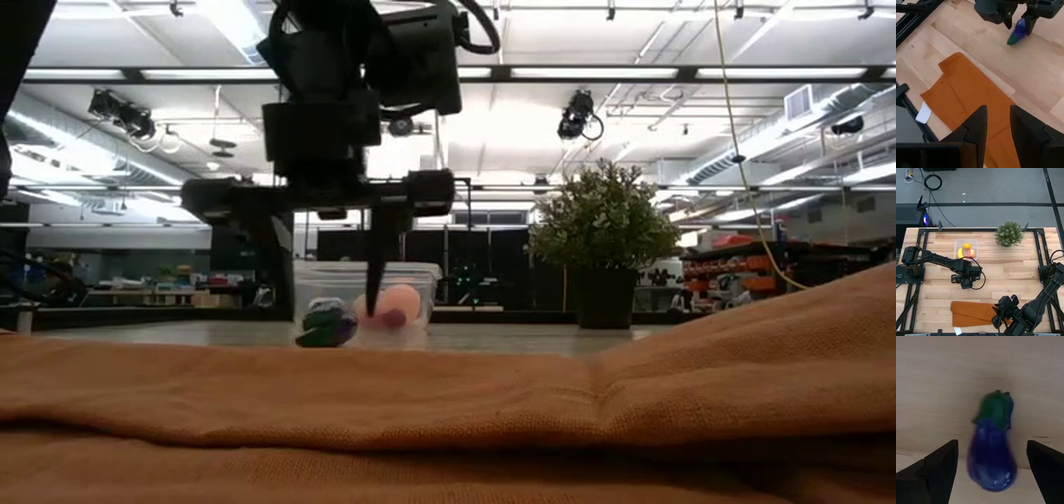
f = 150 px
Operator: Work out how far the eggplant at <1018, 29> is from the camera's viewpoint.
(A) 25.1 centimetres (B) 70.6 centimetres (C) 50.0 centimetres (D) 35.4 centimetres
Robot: (D) 35.4 centimetres
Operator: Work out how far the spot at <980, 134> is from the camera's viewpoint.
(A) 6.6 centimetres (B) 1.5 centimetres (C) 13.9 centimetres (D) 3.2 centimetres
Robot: (A) 6.6 centimetres
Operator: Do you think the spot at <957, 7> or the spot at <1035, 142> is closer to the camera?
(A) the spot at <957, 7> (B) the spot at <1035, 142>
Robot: (B) the spot at <1035, 142>
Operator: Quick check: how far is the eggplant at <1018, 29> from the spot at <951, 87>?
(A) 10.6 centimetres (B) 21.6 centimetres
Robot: (B) 21.6 centimetres
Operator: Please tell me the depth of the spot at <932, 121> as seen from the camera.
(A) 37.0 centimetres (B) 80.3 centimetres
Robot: (A) 37.0 centimetres
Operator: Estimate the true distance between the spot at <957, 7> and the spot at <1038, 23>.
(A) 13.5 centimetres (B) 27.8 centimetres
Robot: (B) 27.8 centimetres
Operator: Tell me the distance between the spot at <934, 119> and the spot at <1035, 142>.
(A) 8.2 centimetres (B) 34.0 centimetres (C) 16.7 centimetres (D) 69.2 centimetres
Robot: (B) 34.0 centimetres
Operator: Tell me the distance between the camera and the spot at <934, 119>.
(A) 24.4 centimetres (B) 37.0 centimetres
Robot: (B) 37.0 centimetres
